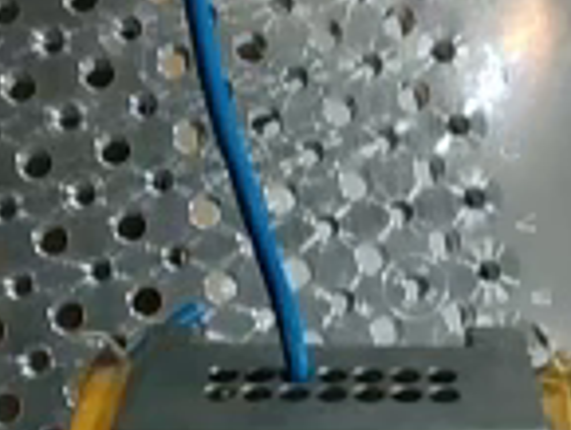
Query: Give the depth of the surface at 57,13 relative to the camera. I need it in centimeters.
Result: 31.2
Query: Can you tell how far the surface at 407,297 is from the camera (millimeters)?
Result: 309
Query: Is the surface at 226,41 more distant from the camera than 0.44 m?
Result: No
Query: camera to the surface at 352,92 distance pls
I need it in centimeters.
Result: 31.5
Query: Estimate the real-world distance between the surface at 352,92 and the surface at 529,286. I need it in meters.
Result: 0.070
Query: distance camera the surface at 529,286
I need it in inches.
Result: 12.3
